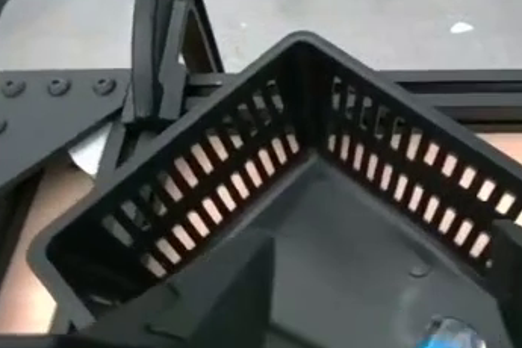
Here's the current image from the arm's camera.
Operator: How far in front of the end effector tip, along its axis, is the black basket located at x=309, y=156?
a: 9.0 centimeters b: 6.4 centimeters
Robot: a
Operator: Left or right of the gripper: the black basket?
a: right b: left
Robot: b
